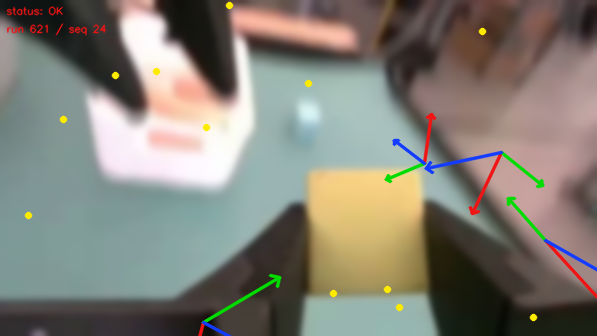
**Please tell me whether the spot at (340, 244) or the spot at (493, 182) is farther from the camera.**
spot at (493, 182)

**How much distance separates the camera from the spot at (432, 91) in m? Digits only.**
2.71

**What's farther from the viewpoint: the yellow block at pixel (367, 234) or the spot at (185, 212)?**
spot at (185, 212)

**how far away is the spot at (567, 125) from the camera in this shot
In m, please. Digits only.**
3.03

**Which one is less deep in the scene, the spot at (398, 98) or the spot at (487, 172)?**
spot at (398, 98)

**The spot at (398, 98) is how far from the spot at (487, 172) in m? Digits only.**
1.75

